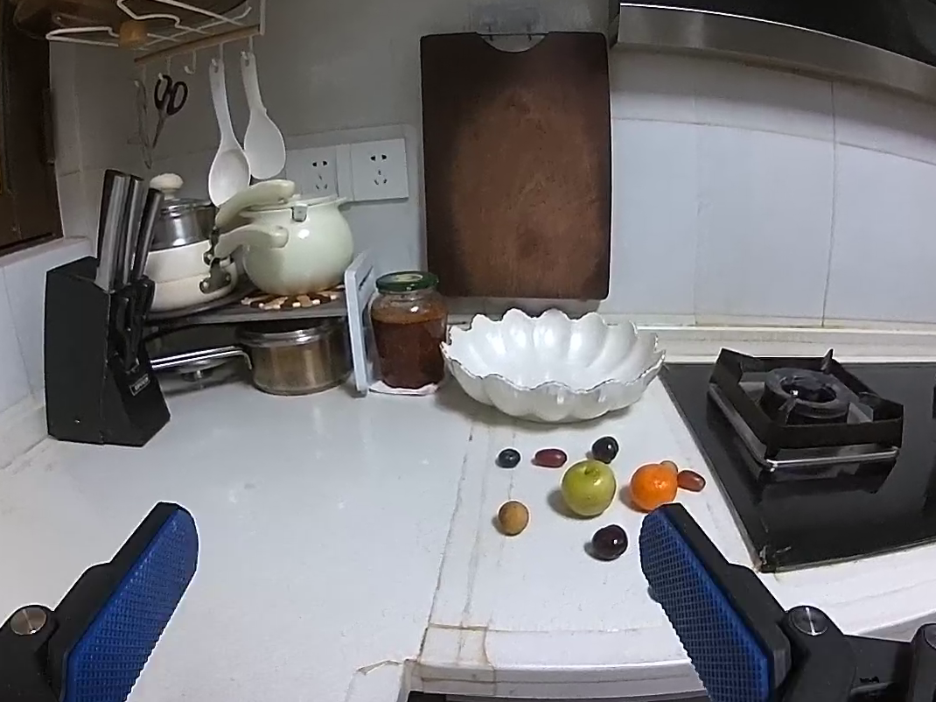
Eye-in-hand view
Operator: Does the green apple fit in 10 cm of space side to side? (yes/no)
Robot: Yes.
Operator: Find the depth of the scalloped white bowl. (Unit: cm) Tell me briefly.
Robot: About 75.0 cm.
